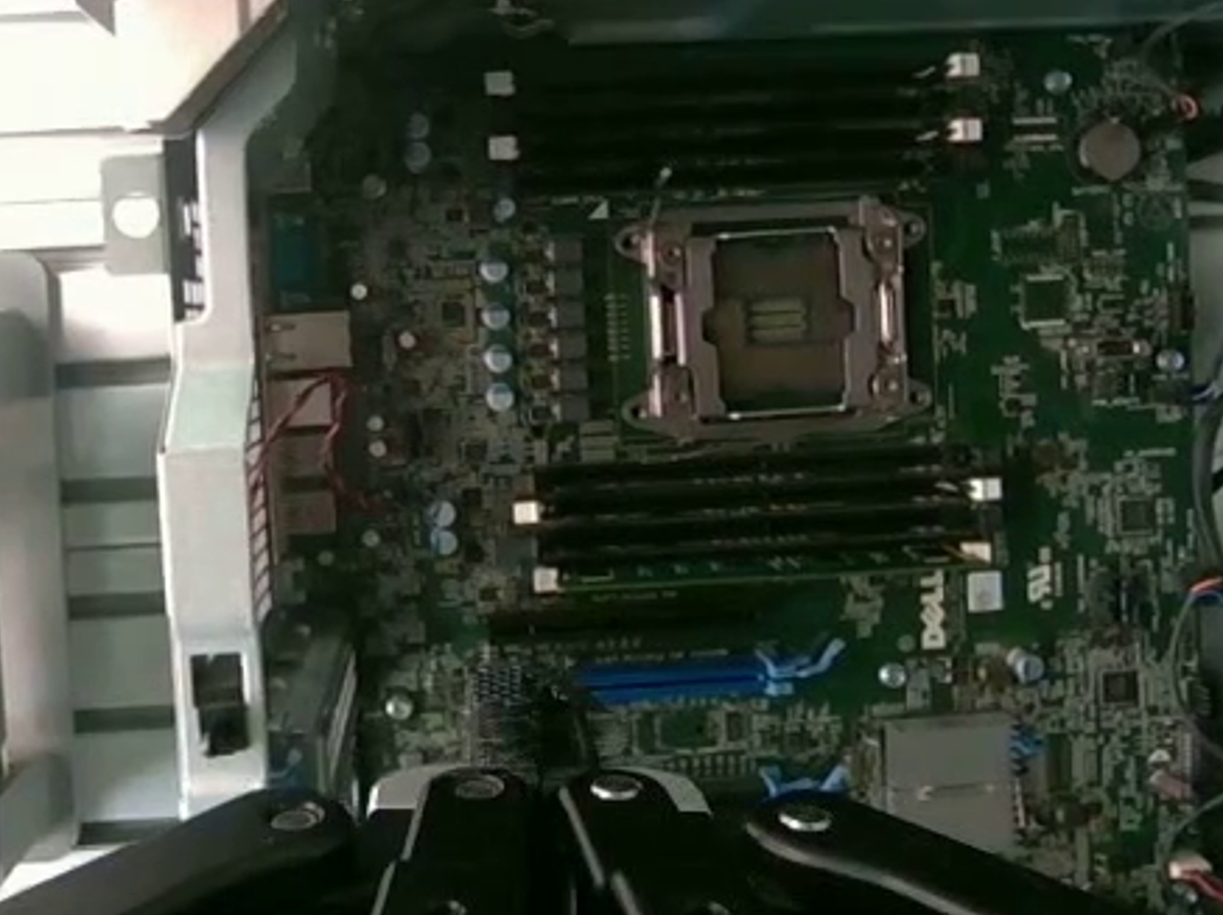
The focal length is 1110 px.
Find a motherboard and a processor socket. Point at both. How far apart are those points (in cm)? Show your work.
Motherboard: pixel (731, 421), depth ~ 35.9 cm
Processor socket: pixel (773, 303), depth ~ 36.1 cm
Gap in the image plane ~ 4.1 cm
Depth gap = 36.1 - 35.9 = 0.2 cm
Total distance = sqrt(gap in the image plane**2 + depth gap**2) = sqrt(4.1**2 + 0.2**2) = 4.1 cm
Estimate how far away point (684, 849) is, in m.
0.094
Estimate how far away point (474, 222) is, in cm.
35.9
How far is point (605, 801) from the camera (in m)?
0.105
